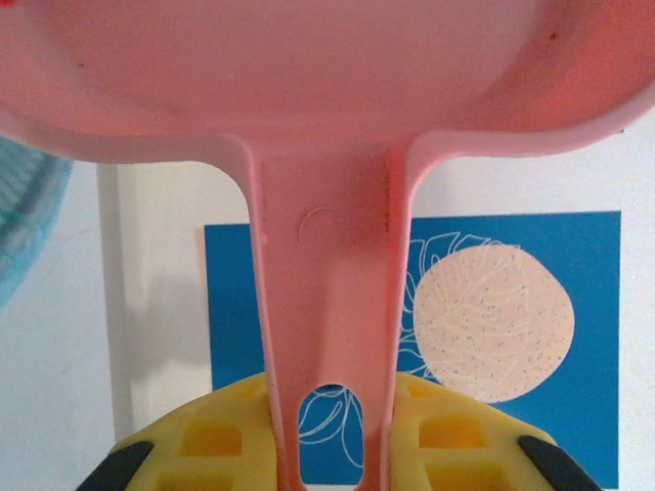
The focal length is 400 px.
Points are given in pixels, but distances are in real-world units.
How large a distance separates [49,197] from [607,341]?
27.28 inches

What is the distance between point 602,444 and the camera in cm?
59.4

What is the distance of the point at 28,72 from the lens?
73 millimetres

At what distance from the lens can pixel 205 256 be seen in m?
0.627

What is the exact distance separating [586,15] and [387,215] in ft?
0.219

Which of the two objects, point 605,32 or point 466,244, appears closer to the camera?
point 605,32

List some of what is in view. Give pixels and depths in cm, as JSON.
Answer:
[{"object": "pink dustpan", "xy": [306, 82], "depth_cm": 9.0}]

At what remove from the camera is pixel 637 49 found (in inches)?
2.94

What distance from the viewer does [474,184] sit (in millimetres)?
586

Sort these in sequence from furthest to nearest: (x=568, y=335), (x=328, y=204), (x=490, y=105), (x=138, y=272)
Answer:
(x=138, y=272) > (x=568, y=335) > (x=490, y=105) > (x=328, y=204)

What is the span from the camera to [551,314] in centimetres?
58.8

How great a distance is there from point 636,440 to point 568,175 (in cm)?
40.4

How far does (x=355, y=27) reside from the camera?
90 mm

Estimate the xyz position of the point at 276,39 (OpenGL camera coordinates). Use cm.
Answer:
(-1.1, 4.5, -8.8)

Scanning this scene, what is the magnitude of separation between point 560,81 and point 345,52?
1.87 inches

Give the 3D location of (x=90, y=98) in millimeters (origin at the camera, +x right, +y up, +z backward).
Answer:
(-48, 29, -80)

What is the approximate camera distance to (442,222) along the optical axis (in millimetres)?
594
